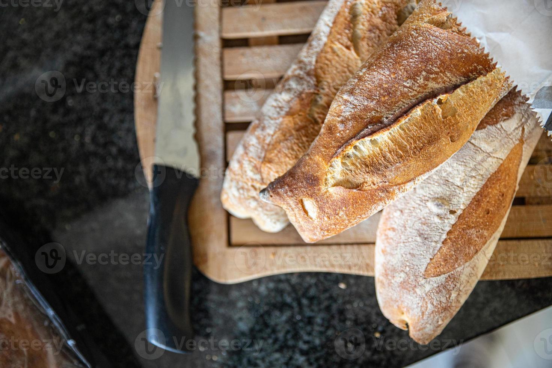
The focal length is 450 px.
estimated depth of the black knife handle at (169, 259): 31.4 centimeters
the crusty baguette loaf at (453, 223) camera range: 25.8 centimeters
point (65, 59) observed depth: 36.1 centimeters
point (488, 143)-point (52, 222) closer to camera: Point (488, 143)
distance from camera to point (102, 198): 35.7 centimeters
